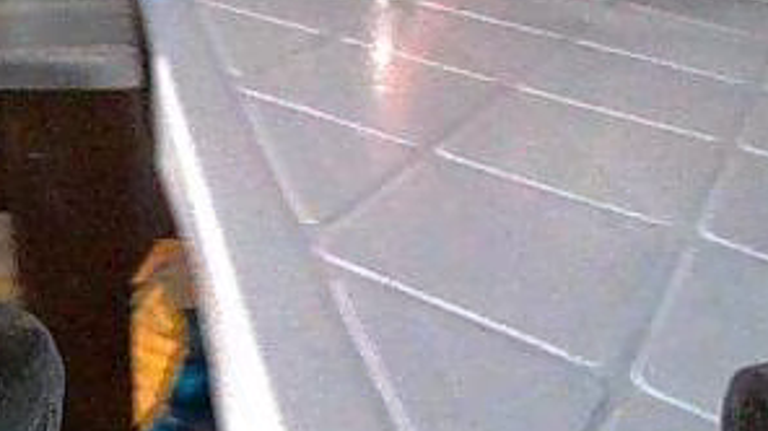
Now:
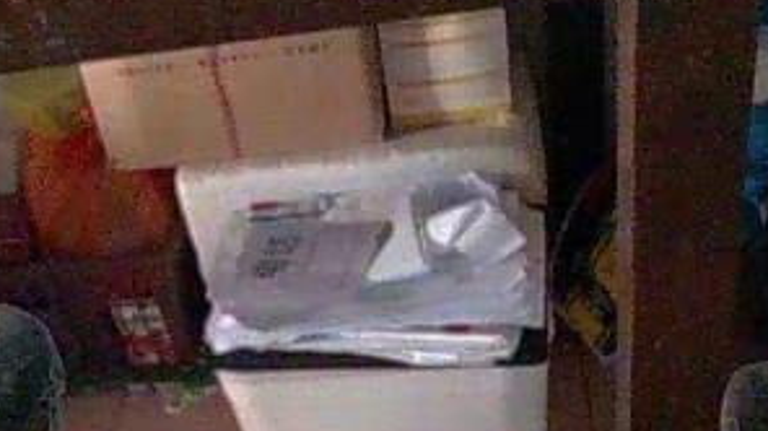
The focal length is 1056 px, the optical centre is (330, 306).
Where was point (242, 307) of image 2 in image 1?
out of view
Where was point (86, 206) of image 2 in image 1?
out of view
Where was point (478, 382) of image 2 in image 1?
out of view
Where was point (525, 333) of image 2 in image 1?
out of view
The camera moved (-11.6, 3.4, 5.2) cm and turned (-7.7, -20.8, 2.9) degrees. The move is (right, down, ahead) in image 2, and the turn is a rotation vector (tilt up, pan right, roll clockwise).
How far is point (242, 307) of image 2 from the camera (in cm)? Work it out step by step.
Same point in image 1: out of view, so can't triangulate
Depth by eye ≈ 98.4 cm
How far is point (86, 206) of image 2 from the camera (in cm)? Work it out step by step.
Same point in image 1: out of view, so can't triangulate
Depth by eye ≈ 120.9 cm
